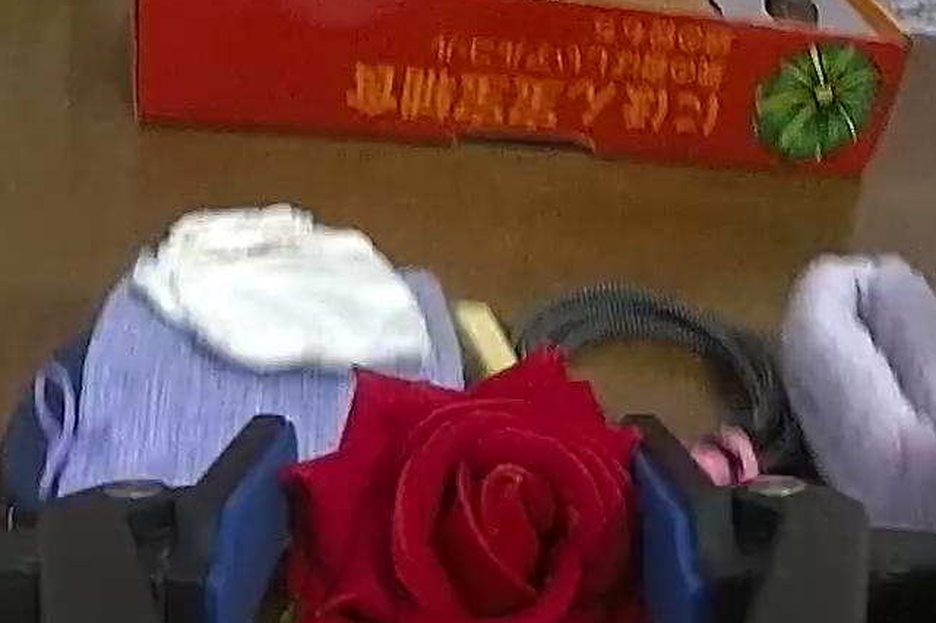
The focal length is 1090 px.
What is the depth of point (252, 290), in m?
0.29
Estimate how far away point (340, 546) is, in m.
0.13
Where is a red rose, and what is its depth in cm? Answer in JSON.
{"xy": [461, 568], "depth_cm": 12.7}
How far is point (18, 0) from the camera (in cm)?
53.2
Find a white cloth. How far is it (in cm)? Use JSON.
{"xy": [274, 291], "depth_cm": 28.9}
